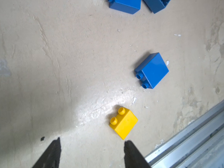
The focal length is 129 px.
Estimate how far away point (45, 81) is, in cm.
14.7
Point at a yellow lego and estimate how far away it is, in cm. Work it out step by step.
Pixel: (123, 123)
Edges: (115, 131), (131, 111)
Apparent span = sqrt((131 - 115)**2 + (131 - 111)**2) = 26 px
True span ~ 3.2 cm
Distance from the camera = focal length * true span / apparent span = 129 * 3.2 / 26 = 15.9 cm
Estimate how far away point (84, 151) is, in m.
0.162
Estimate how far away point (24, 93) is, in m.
0.140
